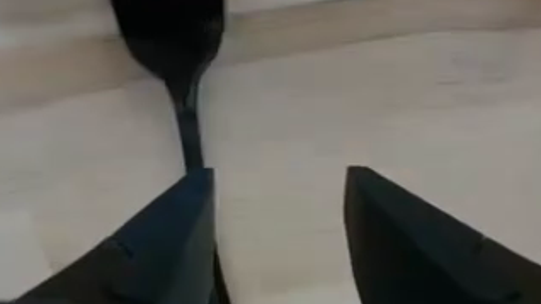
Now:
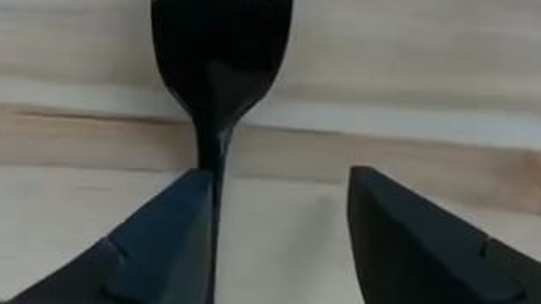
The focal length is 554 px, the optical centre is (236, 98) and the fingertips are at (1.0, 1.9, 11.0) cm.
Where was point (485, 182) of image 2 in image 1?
[511, 6]
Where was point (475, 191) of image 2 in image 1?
[502, 16]
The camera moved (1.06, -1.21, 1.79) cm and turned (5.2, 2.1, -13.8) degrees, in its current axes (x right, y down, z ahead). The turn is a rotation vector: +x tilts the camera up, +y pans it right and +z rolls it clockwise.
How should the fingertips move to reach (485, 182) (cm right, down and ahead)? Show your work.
Same point in image 1: (511, 6)
Lens distortion: small
Corrected for the turn = (511, 6) rotated by (-5.2, -2.1, 13.8) degrees = (493, 122)
Disparity in y = 122 - 182 = -60 px
Pixels from centre = 122 - 98 = 24 px
Depth = (focal length * move down - pixels from centre * move ahead) / disparity = (554 * (-1.21) - 24 * 1.79) / (-60) = (-670.34 - 42.96) / (-60) = -713.3 / (-60) = 11.9 cm
Right of the camera = (x - centre x) * depth / focal length = (485 - 236) * 11.9 / 554 = 5.3 cm
Down from the camera = (y - centre y) * depth / focal length = (182 - 98) * 11.9 / 554 = 1.8 cm
From the fingertips = (right, down, depth) - fingertips = (5.3, 1.8, 11.9) - (1.0, 1.9, 11.0) = (4.3, -0.1, 0.9) cm
Is that point where the fingertips would close? maybe
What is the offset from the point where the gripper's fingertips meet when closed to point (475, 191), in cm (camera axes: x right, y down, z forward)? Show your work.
Same point in image 1: (502, 16)
Lens distortion: small
Corrected for the turn = (502, 16) rotated by (-5.2, -2.1, 13.8) degrees = (482, 129)
Disparity in y = 129 - 191 = -62 px
Pixels from centre = 129 - 98 = 31 px
Depth = (focal length * move down - pixels from centre * move ahead) / disparity = (554 * (-1.21) - 31 * 1.79) / (-62) = (-670.34 - 55.49) / (-62) = -725.83 / (-62) = 11.7 cm
Right of the camera = (x - centre x) * depth / focal length = (475 - 236) * 11.7 / 554 = 5.0 cm
Down from the camera = (y - centre y) * depth / focal length = (191 - 98) * 11.7 / 554 = 2.0 cm
From the fingertips = (right, down, depth) - fingertips = (5.0, 2.0, 11.7) - (1.0, 1.9, 11.0) = (4.0, 0.1, 0.7) cm
Is that point where the fingertips would close? maybe
